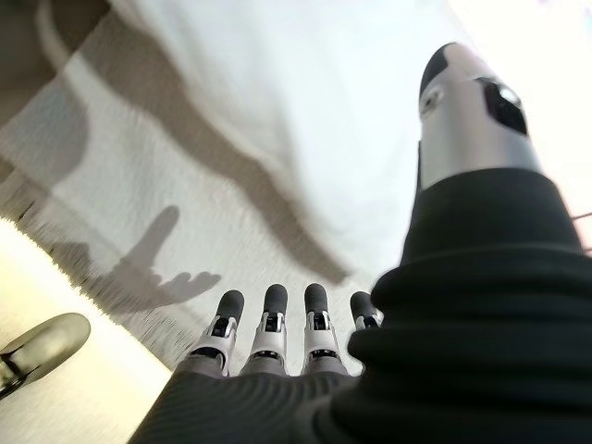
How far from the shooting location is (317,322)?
0.140 meters

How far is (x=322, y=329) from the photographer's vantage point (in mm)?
135

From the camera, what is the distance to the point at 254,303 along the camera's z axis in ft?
1.045

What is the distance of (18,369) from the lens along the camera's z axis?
39.0 cm

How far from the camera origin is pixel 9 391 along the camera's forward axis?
0.380 metres
